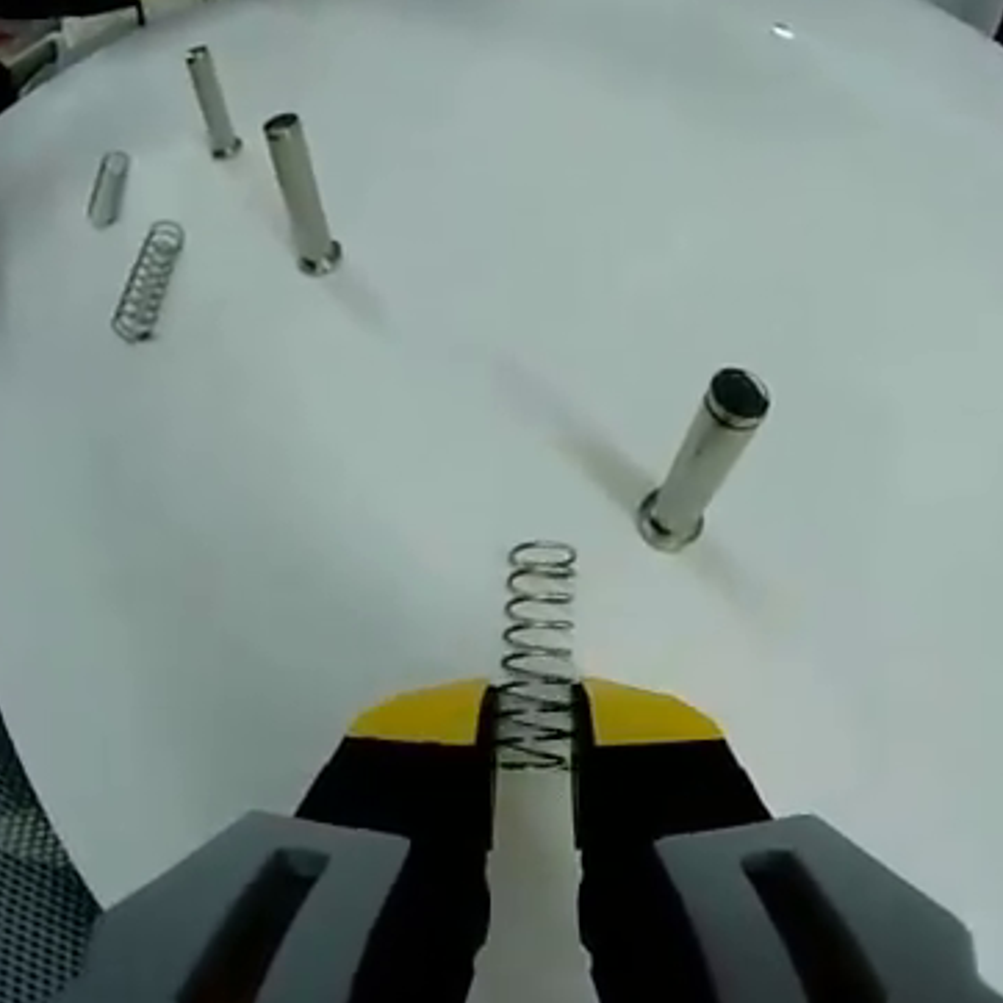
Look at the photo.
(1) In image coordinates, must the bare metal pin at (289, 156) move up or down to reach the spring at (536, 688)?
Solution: down
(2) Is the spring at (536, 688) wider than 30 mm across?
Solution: no
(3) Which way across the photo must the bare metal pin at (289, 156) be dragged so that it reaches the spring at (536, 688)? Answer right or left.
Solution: right
